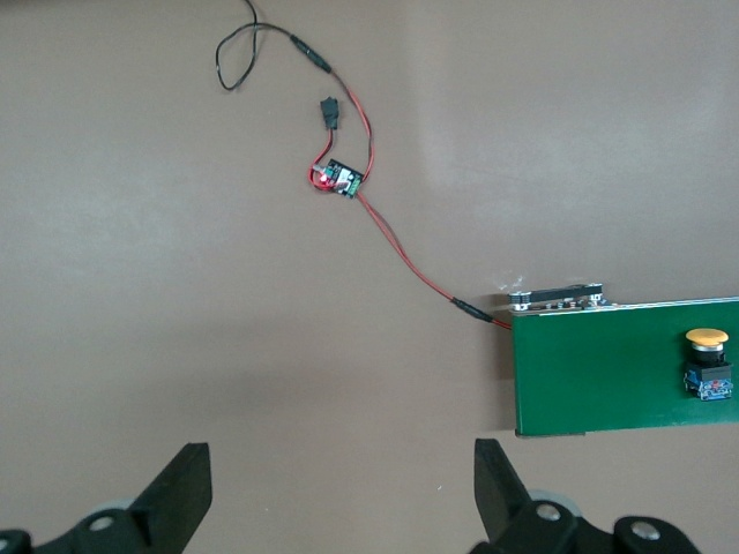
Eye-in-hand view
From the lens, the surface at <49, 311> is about 0.63 metres away.
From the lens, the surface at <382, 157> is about 0.59 metres away.
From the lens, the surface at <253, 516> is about 0.64 metres away.
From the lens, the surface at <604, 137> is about 0.57 metres away.
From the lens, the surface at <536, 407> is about 0.54 metres away.
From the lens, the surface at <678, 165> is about 0.57 metres away.
